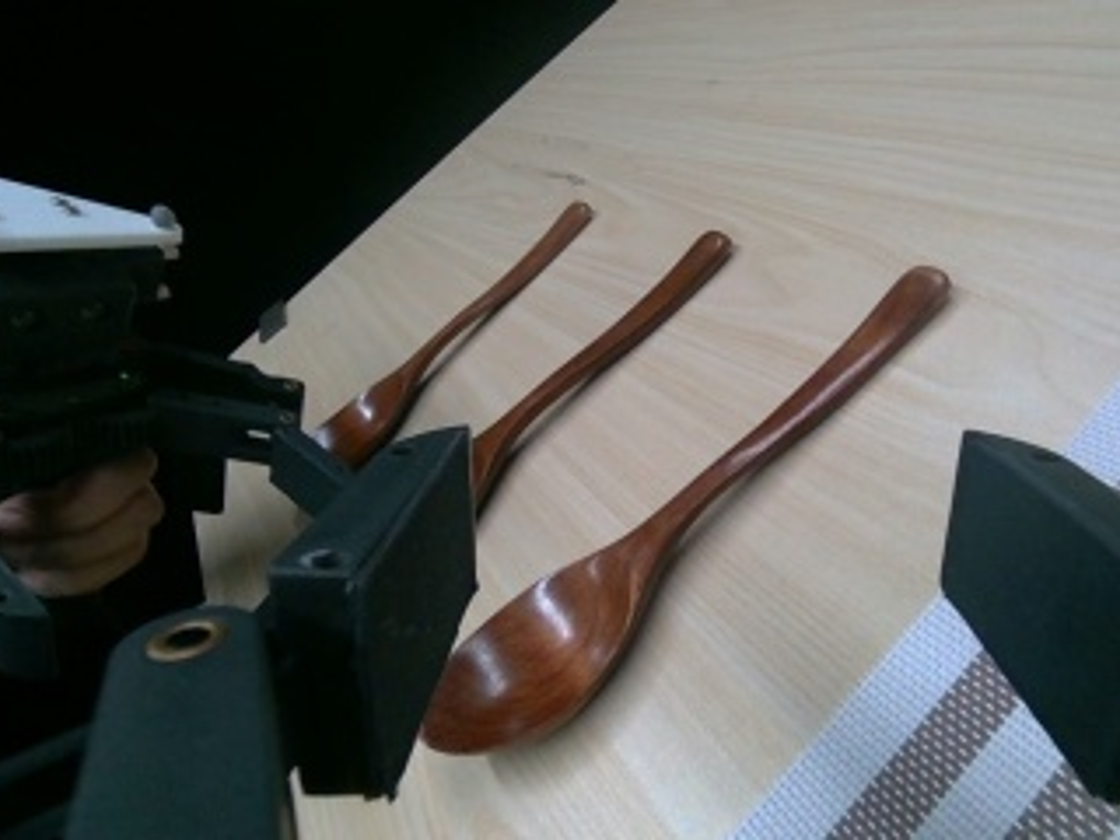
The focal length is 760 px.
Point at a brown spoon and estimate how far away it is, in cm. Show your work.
Position in the image: (526, 673)
Edge pixels: (441, 748), (946, 294)
Span in pixels = sqrt((946 - 441)**2 + (748 - 294)**2) = 679 px
True span ~ 17.8 cm
Distance from the camera = focal length * true span / span in pixels = 760 * 17.8 / 679 = 19.9 cm
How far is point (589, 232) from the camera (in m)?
0.356
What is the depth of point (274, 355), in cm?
47.5
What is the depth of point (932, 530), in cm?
17.3
